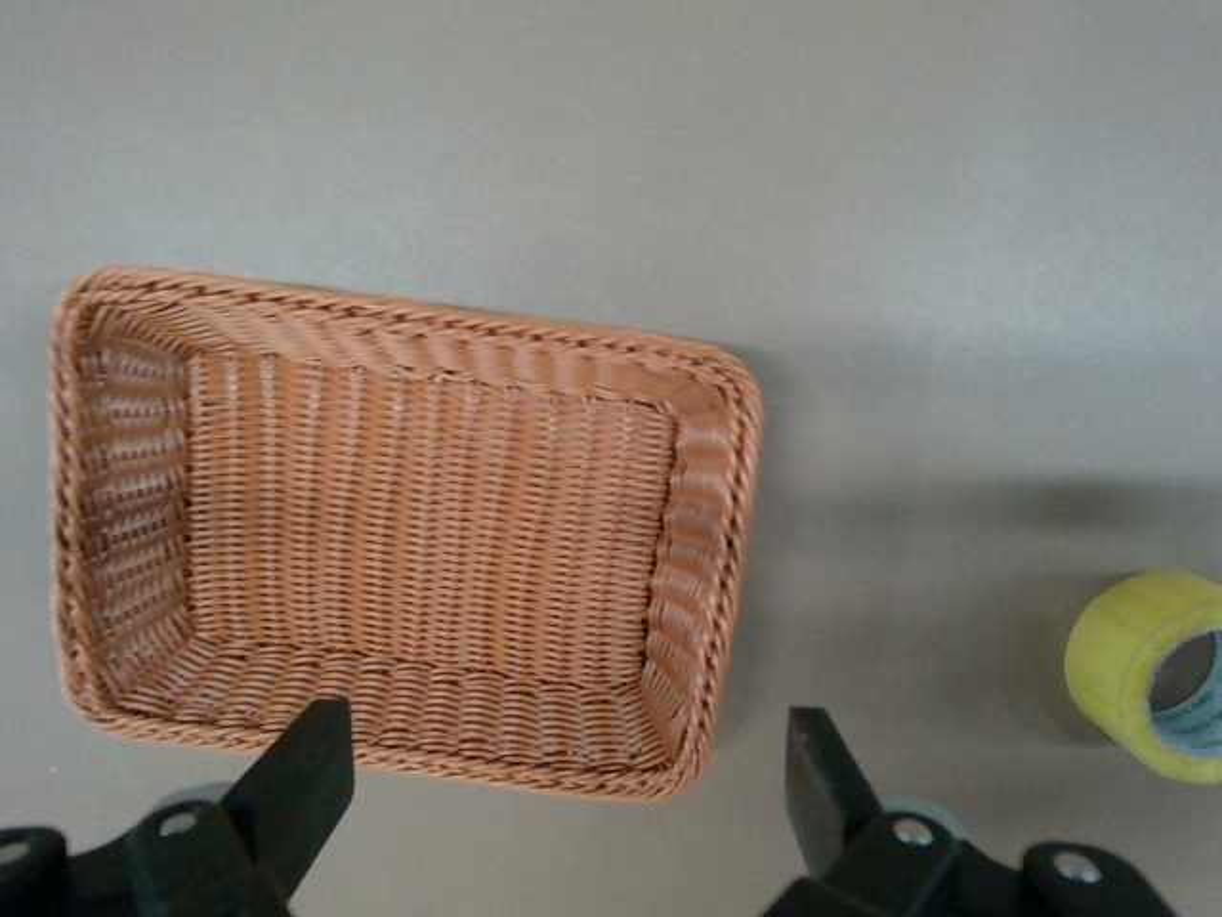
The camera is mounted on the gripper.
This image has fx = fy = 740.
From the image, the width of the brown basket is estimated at 9.6in.
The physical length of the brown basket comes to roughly 13.6in.
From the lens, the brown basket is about 17.0in away.
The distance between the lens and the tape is 16.0in.
